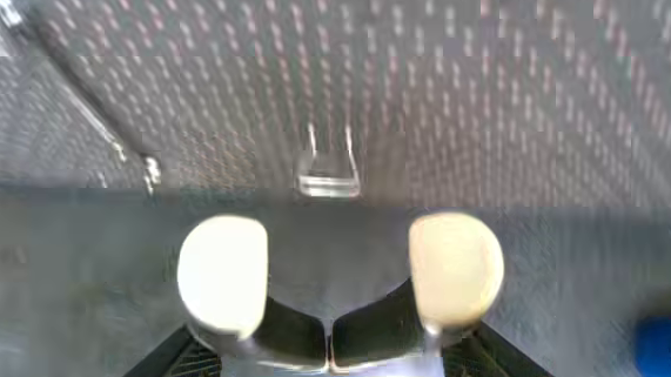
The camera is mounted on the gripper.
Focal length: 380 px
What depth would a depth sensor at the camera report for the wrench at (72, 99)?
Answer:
About 27.4 cm
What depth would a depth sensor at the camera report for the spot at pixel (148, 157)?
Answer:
About 34.9 cm
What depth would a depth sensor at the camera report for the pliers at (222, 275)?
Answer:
About 6.9 cm
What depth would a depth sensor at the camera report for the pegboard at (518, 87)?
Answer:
About 22.3 cm
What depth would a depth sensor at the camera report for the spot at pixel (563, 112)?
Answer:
About 24.1 cm
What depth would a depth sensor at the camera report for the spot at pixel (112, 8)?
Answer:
About 19.6 cm
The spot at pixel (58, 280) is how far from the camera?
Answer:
About 36.4 cm
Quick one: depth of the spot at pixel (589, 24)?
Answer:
About 18.1 cm
